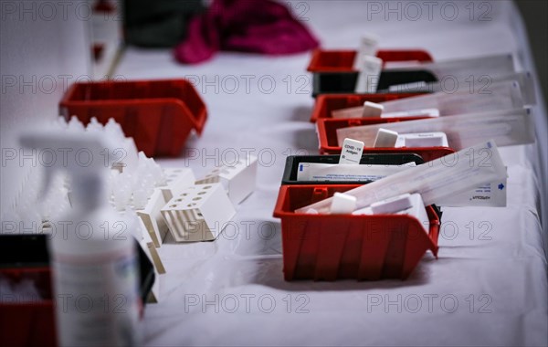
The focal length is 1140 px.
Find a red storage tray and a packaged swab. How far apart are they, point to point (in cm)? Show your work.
Red storage tray: pixel (349, 239), depth ≈ 110.6 cm
Packaged swab: pixel (430, 178), depth ≈ 114.8 cm
Difference in the image plane ≈ 10.3 cm
Depth difference = 114.8 - 110.6 = 4.2 cm
Straight-line distance = sqrt(difference in the image plane^2 + depth difference^2) = sqrt(10.3^2 + 4.2^2) = 11.1 cm
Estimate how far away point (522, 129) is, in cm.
129.8
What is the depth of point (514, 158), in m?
1.414
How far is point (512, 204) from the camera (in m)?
1.274
